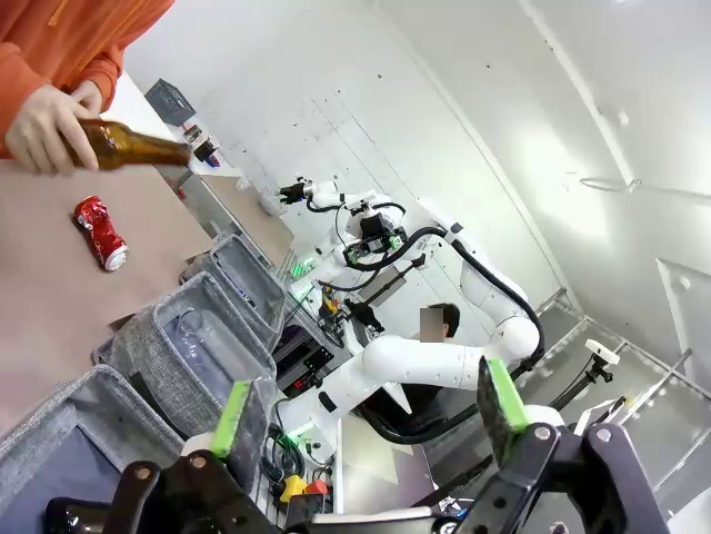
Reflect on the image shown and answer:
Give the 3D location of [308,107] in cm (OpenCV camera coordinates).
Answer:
(-40.1, -139.3, 316.2)

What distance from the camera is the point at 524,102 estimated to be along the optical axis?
2.276 m

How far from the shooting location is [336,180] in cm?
334.6

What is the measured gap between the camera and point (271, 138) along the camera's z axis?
3.232 meters

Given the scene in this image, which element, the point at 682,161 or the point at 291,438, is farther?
the point at 682,161

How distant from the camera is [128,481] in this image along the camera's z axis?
8.0 centimetres

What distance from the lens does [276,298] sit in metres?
1.065

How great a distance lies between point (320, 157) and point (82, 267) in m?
2.956

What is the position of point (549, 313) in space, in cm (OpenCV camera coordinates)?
(196.8, 40.0, 376.5)

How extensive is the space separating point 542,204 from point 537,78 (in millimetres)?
1257

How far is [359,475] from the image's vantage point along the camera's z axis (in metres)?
1.022

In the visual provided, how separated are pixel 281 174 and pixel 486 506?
3.439 m

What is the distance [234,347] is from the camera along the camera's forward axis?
2.286ft

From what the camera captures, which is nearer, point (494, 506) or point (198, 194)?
point (494, 506)

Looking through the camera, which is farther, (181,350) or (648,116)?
(648,116)

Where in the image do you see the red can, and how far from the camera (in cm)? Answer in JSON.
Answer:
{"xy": [99, 231], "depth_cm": 54.6}

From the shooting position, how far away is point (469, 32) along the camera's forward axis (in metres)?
2.222

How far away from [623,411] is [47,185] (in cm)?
320.0
